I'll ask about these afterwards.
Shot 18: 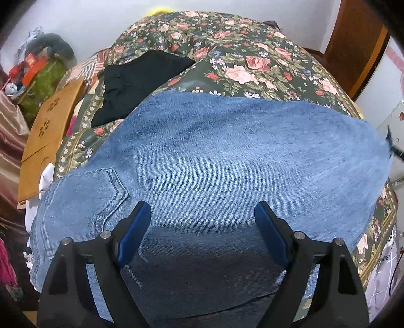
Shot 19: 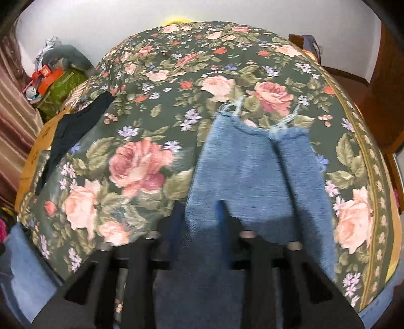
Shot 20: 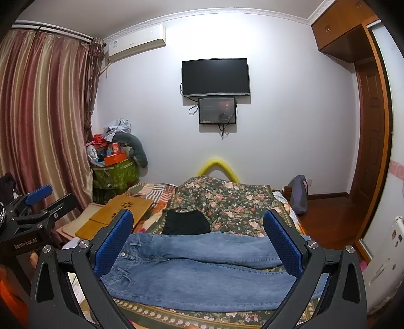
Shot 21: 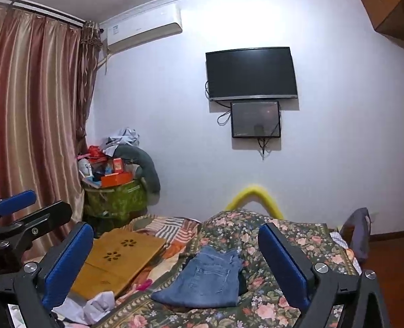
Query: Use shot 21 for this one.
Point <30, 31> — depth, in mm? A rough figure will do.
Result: Roughly 1007 mm from the viewpoint.
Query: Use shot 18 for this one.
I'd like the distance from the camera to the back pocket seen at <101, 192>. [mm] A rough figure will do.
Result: 132 mm.
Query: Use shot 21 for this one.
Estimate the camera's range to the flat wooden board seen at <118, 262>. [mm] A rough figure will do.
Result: 746 mm.
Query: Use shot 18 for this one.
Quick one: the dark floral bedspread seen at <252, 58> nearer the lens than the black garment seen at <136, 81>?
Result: yep
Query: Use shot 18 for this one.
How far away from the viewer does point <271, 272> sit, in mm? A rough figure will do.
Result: Its depth is about 87 mm.
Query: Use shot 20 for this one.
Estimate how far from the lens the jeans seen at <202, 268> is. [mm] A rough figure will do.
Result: Its depth is about 421 mm.
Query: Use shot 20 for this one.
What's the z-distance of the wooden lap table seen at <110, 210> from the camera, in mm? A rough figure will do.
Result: Close to 919 mm.
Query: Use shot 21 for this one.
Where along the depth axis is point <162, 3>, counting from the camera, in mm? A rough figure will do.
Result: 1620 mm, roughly.
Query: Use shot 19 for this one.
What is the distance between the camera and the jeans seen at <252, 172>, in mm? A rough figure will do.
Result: Its depth is about 114 mm.
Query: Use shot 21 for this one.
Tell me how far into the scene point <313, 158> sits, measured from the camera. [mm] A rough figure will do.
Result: Somewhere near 1514 mm.
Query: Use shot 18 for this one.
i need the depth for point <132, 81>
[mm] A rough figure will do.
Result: The camera is 326 mm from point <132, 81>.
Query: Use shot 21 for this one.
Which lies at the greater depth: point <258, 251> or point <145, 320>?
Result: Point <258, 251>, by depth.
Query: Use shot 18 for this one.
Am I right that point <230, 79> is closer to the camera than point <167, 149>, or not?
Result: nope
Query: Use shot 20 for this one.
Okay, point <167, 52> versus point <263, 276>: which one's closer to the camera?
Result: Point <263, 276>.
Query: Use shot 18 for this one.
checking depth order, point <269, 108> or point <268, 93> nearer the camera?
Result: It's point <269, 108>.
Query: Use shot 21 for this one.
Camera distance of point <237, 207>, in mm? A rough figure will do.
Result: Its depth is about 1731 mm.
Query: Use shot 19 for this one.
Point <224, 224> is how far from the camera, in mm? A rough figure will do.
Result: I'd estimate 91 mm.
